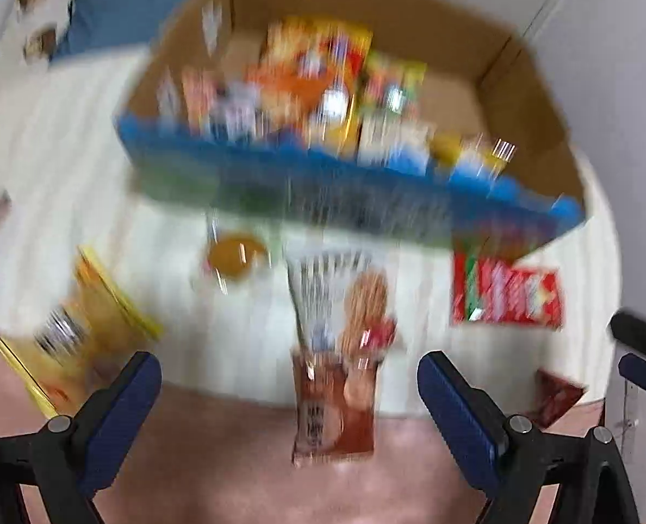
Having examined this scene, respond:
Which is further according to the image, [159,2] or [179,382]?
[159,2]

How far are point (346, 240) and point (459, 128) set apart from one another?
0.617 ft

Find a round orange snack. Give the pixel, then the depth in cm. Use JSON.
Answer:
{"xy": [235, 253], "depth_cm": 23.5}

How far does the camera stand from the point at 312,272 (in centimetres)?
24.9

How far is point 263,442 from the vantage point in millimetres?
210

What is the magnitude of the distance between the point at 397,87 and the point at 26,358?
0.399 metres

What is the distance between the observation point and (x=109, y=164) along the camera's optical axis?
0.780 feet

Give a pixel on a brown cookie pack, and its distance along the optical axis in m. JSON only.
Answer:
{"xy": [334, 416], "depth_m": 0.220}

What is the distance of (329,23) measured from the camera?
29.5cm

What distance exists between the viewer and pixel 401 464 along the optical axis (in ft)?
0.733

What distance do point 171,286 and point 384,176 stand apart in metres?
0.165

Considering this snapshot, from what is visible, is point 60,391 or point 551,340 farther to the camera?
point 551,340

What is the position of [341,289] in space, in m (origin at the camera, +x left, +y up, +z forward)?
(-0.014, -0.020, 0.250)

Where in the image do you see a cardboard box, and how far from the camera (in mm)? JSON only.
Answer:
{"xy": [530, 101], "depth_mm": 258}

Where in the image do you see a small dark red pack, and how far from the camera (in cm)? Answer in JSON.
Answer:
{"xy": [557, 394], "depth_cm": 24.2}

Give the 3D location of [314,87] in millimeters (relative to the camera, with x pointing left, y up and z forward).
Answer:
(4, 142, 247)

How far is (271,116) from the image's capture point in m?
0.205

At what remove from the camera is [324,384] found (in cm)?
22.5

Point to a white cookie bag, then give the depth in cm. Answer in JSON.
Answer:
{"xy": [340, 301], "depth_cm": 24.7}

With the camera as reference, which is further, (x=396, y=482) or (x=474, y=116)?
(x=474, y=116)

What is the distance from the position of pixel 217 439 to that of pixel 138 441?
6.0cm

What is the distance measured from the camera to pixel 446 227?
233 mm

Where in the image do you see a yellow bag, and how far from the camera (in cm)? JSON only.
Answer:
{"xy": [88, 328], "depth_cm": 18.6}
